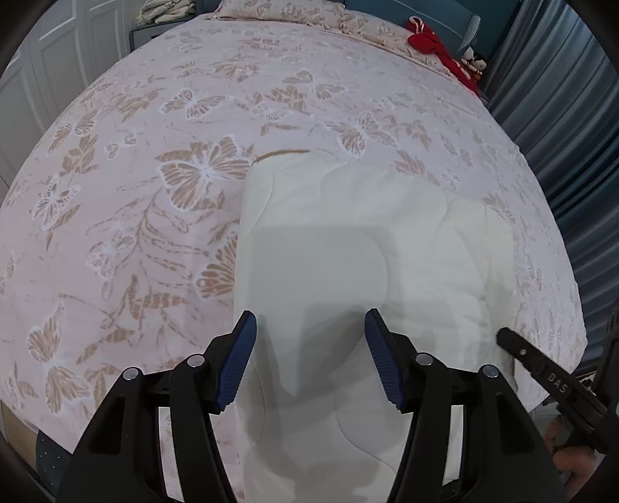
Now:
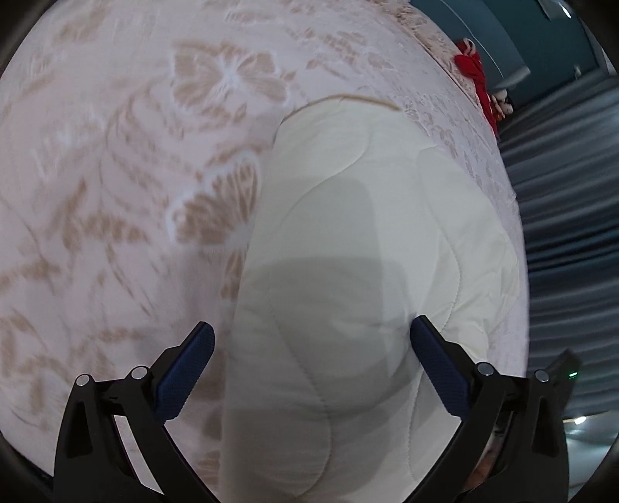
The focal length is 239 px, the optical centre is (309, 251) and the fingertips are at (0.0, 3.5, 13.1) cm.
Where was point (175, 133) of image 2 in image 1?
[182, 229]
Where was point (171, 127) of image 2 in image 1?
[178, 225]
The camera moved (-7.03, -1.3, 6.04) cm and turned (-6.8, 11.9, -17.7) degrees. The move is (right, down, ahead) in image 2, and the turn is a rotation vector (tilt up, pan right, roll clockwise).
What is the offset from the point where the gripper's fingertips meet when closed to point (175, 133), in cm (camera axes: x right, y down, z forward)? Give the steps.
In image 1: (182, 229)
Lens distortion: too large to triangulate
Depth by eye ≈ 14.0 cm
Right of the camera ≈ -9.9 cm
Down from the camera ≈ -8.7 cm
Offset = (right, down, depth) - fingertips = (-9.9, -8.7, 14.0) - (0.0, 3.5, 13.1) = (-9.9, -12.2, 0.9) cm
Between the fingers? no
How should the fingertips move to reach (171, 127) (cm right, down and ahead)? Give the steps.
In image 1: (178, 225)
Lens distortion: too large to triangulate
Depth by eye ≈ 13.9 cm
Right of the camera ≈ -10.3 cm
Down from the camera ≈ -9.3 cm
Offset = (right, down, depth) - fingertips = (-10.3, -9.3, 13.9) - (0.0, 3.5, 13.1) = (-10.3, -12.8, 0.8) cm
Between the fingers? no
